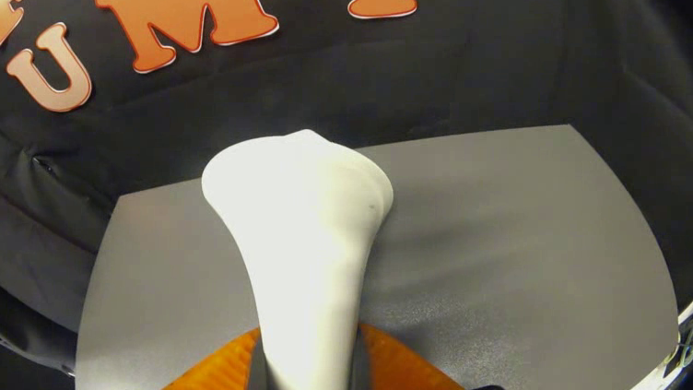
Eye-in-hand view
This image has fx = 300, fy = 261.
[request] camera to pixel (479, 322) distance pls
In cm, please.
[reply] 15.9 centimetres
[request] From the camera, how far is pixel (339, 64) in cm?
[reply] 70.0 centimetres
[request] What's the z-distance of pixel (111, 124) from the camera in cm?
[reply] 67.9 centimetres
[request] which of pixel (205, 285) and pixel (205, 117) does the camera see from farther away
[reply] Pixel (205, 117)
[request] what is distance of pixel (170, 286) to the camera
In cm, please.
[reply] 19.4 centimetres
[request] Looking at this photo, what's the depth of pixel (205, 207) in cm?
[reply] 24.7 centimetres
